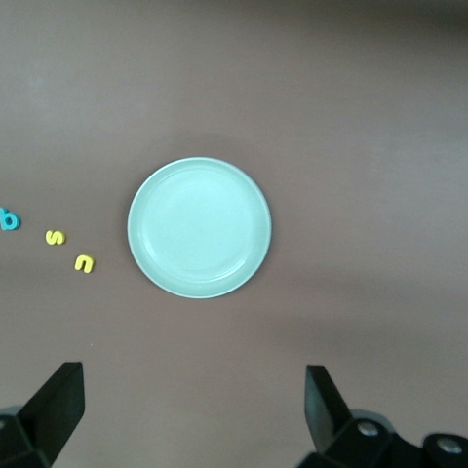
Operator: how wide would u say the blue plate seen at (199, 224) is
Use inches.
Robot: 7.8 in
